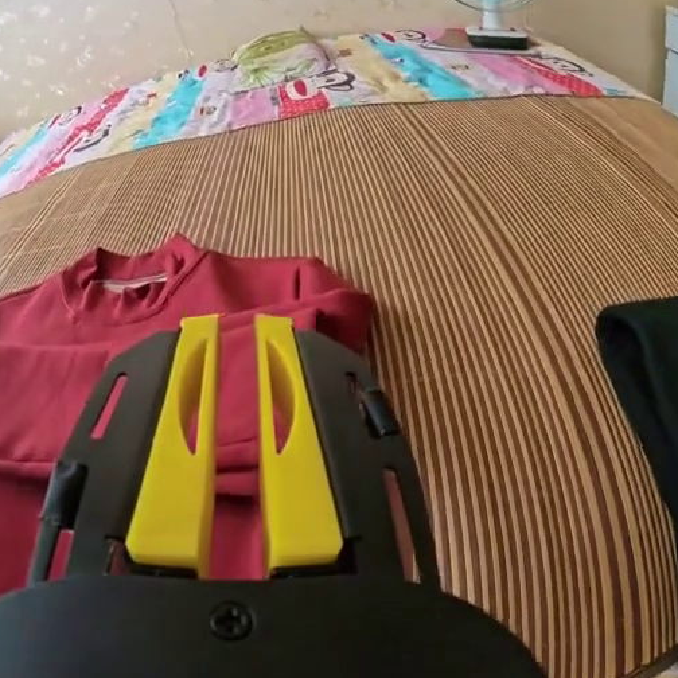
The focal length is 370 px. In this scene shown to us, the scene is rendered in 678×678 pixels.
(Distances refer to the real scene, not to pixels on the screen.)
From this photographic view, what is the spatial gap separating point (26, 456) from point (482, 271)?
0.518 meters

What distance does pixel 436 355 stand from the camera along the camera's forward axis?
352 millimetres

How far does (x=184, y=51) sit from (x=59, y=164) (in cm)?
92.7

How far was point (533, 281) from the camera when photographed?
0.409m

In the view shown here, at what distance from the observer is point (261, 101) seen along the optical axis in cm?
93.7

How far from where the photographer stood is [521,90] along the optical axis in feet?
2.691

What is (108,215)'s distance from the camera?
0.579 meters

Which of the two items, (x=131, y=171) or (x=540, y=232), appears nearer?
(x=540, y=232)

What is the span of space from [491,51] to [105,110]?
4.970ft

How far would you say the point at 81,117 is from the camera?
1182 millimetres

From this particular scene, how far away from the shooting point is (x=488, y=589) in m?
0.225

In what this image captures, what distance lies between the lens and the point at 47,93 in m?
1.239

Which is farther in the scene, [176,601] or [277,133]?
[277,133]

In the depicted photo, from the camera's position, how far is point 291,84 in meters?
0.989

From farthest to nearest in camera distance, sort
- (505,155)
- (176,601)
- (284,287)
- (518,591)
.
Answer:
(505,155)
(284,287)
(518,591)
(176,601)

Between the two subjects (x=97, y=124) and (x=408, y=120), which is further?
(x=97, y=124)

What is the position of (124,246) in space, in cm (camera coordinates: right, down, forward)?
(-33.4, -15.1, 51.5)

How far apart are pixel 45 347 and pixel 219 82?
126.1cm

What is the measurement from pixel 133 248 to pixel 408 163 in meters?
0.468

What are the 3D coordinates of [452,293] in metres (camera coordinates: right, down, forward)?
(0.123, -0.047, 0.401)

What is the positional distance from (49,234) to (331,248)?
0.565 meters

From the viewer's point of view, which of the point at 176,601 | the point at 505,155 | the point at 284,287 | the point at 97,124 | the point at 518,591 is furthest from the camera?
the point at 97,124

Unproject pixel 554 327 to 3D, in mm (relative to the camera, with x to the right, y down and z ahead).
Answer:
(226, -11, 369)
